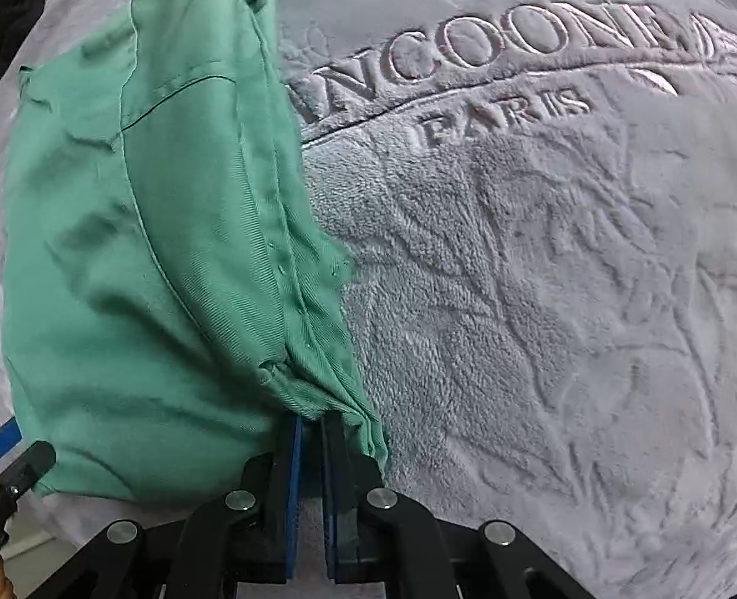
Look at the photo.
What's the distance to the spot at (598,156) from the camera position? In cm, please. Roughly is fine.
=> 10
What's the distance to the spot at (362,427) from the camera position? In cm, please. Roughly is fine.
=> 11
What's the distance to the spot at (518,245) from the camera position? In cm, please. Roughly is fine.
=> 11
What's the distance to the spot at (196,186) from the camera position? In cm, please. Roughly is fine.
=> 11
